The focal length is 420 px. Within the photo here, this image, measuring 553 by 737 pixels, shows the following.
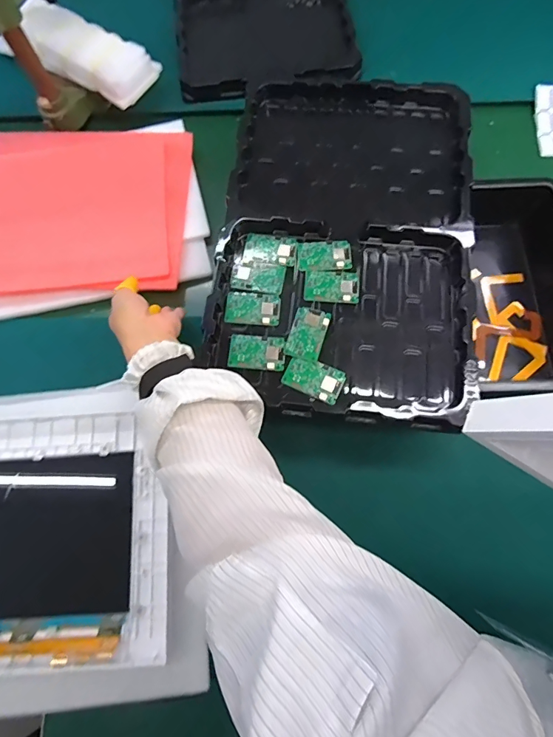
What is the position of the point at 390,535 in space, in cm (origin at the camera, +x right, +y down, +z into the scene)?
(13.0, 19.1, 47.4)

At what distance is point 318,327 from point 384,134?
1.001ft

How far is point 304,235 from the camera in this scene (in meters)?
0.520

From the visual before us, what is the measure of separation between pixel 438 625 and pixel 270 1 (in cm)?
94.6

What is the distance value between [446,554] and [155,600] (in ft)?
1.042

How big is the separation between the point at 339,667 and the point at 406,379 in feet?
1.043

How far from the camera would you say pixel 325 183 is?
1.787 ft

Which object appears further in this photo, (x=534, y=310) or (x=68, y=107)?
(x=68, y=107)

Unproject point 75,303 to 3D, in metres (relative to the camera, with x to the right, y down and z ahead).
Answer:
(-0.286, -0.093, 0.589)

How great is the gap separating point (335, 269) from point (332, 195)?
11.0 cm

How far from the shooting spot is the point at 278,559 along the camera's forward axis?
25.2 cm

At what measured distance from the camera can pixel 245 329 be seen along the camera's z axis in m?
0.491

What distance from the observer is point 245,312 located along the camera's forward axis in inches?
19.48

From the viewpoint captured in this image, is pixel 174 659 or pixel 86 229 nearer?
pixel 174 659

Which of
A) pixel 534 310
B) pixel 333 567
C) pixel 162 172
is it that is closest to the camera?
pixel 333 567

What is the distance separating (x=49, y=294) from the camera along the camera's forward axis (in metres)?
0.579

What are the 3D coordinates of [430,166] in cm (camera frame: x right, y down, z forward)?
(20.3, -26.6, 54.7)

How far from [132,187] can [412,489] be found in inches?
22.57

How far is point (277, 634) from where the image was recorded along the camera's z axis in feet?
0.733

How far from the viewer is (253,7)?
730mm

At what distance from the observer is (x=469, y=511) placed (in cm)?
47.0

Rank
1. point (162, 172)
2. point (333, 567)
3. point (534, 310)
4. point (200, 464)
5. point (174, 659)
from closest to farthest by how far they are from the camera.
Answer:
point (333, 567), point (200, 464), point (174, 659), point (534, 310), point (162, 172)

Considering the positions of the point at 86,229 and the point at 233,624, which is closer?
the point at 233,624
